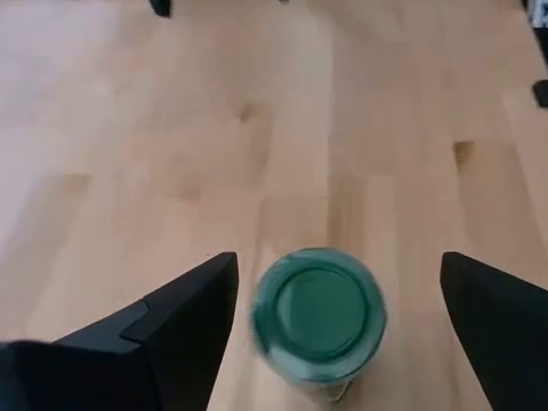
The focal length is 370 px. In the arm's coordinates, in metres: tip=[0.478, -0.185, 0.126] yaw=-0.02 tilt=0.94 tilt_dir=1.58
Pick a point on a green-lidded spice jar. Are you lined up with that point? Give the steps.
Green-lidded spice jar: pixel (317, 311)
Going straight down, the gripper lands at: (335, 293)
Offset right in the image ≈ -0.007 m
Offset up in the image ≈ -0.005 m
Image right, in the arm's axes = (cos(yaw), sin(yaw)) = (cos(-0.02), sin(-0.02)) = (1.000, -0.020)
Image up, in the arm's axes = (-sin(yaw), cos(yaw)) = (0.020, 1.000)
Move = offset right * image right + offset up * image up = -0.007 * (1.000, -0.020) + (-0.005) * (0.020, 1.000) = (-0.007, -0.005) m
Target = tip + move = (0.478, -0.185) + (-0.007, -0.005) = (0.471, -0.190) m
Distance to move = sqrt((-0.007)^2 + (-0.005)^2) = 0.009 m
Lined up (within 0.02 m)? 0.009 < 0.02, so yes
